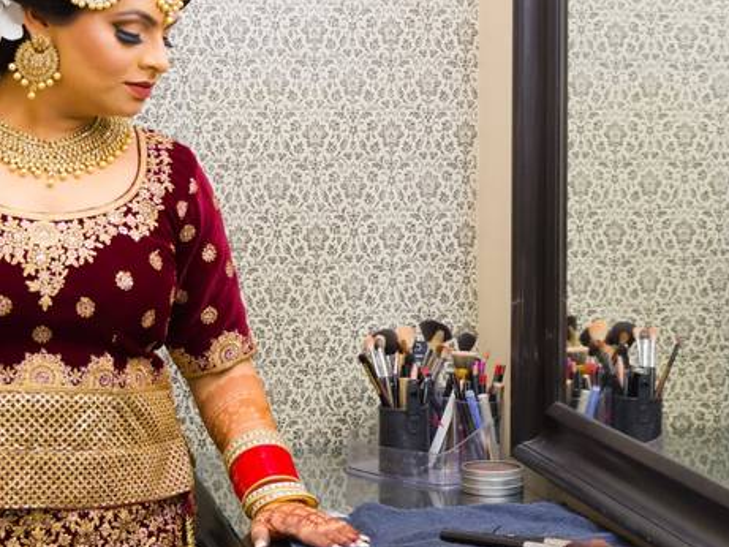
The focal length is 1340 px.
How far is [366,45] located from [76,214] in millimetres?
773

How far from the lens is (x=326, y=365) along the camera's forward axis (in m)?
2.15

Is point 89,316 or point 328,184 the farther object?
point 328,184

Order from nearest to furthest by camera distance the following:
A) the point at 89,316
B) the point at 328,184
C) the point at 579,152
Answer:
the point at 89,316
the point at 579,152
the point at 328,184

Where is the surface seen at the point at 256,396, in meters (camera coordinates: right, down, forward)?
(-0.13, 0.15, 1.63)

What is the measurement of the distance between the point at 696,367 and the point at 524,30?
2.03ft

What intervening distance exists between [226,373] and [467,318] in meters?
0.67

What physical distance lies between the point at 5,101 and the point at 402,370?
2.24 feet

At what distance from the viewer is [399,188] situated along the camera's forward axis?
2.16 m

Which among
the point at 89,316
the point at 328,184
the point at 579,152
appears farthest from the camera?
the point at 328,184

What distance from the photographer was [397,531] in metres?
1.56

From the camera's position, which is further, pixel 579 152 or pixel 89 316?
pixel 579 152

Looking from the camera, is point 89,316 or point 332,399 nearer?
point 89,316

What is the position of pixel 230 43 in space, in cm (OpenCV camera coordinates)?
(-20, -35, 207)

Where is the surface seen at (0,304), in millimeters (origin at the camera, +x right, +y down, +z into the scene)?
(-378, 32, 1439)

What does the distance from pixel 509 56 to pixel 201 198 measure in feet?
2.08

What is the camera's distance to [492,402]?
1.94 metres

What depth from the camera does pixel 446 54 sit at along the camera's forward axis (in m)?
2.16

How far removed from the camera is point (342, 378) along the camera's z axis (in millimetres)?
2157

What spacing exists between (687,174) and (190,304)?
0.60 m

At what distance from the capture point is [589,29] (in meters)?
1.77

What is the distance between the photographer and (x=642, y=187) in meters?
1.64

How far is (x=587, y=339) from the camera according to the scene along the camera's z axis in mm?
1783
